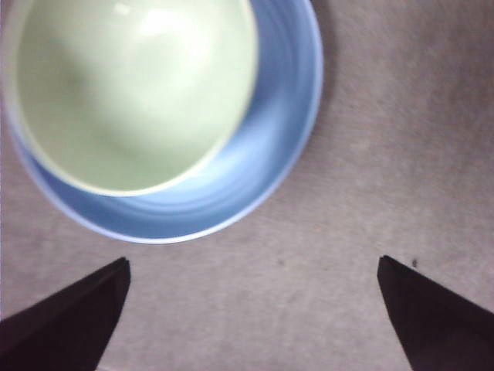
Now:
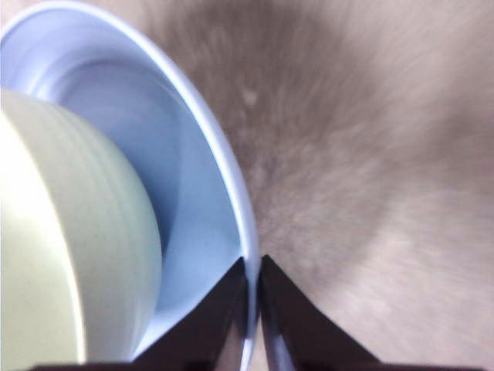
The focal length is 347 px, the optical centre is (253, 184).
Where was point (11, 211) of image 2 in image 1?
out of view
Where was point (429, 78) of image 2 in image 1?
out of view
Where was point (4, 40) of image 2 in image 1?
out of view
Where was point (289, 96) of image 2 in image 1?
out of view
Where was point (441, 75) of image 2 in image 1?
out of view
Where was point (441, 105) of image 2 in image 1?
out of view
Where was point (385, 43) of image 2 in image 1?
out of view
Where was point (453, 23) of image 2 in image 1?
out of view
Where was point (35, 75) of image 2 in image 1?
out of view
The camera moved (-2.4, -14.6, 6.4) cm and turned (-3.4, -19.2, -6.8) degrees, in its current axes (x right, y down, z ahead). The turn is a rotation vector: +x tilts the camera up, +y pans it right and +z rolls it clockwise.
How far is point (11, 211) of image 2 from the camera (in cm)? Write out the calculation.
In image 1: out of view, so can't triangulate
Estimated depth ≈ 18.0 cm
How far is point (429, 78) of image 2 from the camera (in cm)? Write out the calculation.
In image 1: out of view, so can't triangulate
Estimated depth ≈ 15.3 cm
